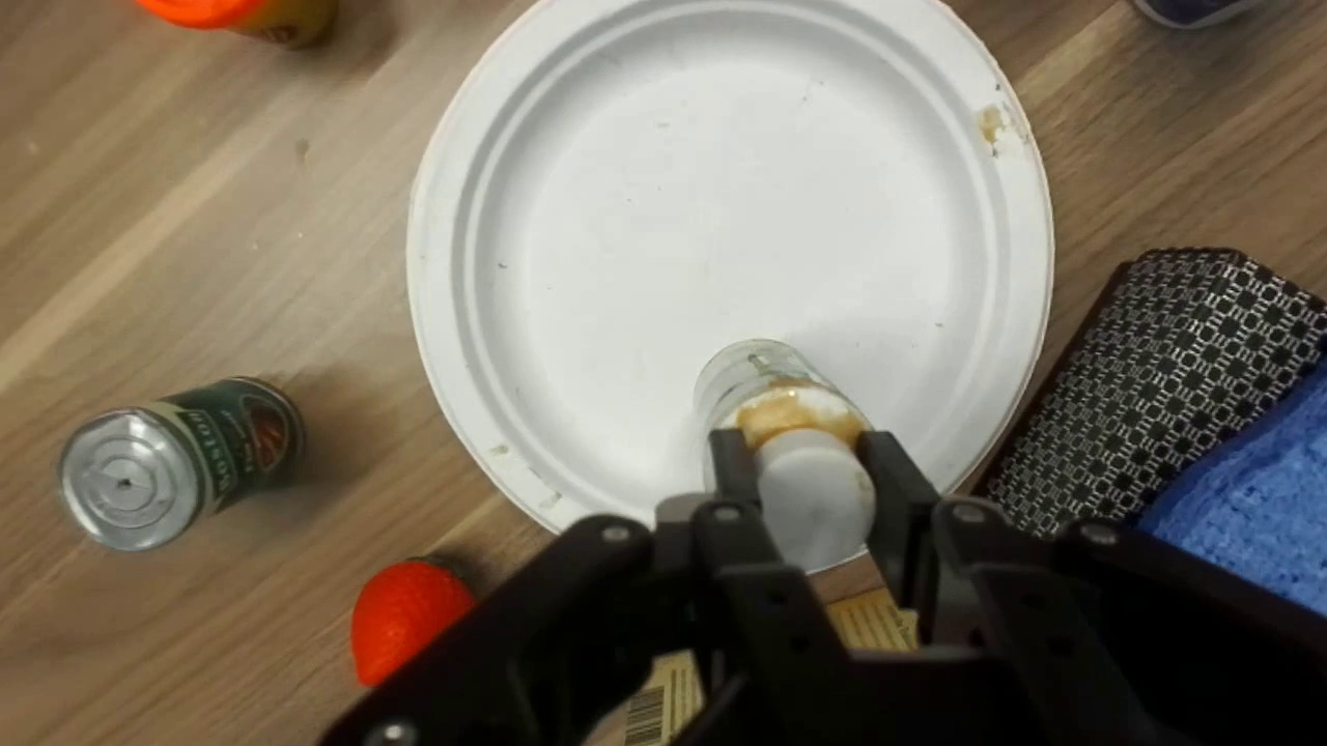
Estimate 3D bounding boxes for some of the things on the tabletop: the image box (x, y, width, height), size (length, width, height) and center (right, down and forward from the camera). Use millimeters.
- green can: [58, 377, 248, 174]; [44, 42, 65]; [-159, 27, 263] mm

